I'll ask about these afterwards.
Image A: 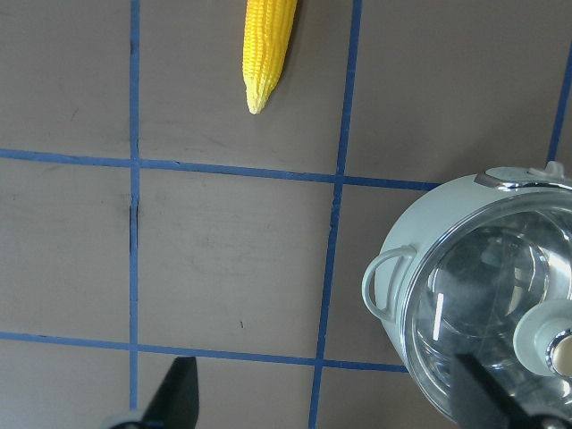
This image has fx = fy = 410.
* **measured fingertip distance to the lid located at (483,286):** 34.7 centimeters
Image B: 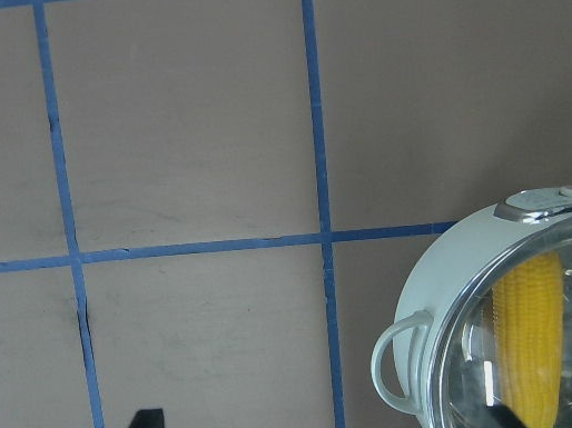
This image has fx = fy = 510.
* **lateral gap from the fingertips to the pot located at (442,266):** right 11.4 centimeters
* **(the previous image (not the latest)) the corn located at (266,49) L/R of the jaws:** left
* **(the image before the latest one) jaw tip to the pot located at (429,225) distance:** 26.3 centimeters
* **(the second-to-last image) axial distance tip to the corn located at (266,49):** 28.2 centimeters
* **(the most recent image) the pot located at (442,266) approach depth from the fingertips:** 23.7 centimeters
